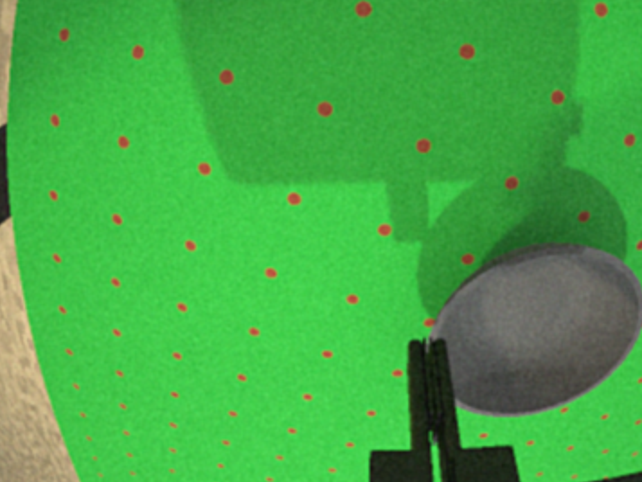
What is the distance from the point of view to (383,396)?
210 millimetres

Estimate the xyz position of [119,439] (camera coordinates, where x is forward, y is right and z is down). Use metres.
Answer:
(0.273, -0.153, 0.143)

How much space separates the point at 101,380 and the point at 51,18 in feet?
0.659

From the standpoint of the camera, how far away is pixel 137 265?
184 mm

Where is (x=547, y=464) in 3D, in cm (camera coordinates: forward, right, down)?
(23.9, 15.1, 15.5)

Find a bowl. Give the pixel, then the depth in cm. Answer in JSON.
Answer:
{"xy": [538, 328], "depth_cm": 17.2}

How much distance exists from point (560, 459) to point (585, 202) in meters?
0.198

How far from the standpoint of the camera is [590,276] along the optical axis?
149 millimetres

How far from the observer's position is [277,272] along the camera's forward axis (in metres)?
0.176

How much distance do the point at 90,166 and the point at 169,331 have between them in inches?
3.48

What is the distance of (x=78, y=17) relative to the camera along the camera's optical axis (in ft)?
0.425

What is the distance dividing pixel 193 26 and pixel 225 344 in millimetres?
141

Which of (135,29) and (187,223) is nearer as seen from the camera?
(135,29)

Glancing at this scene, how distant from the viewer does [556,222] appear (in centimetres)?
14.9

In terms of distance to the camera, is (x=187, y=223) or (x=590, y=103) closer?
(x=590, y=103)

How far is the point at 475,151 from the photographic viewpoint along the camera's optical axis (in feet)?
0.460

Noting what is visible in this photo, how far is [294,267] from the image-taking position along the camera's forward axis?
0.174 m
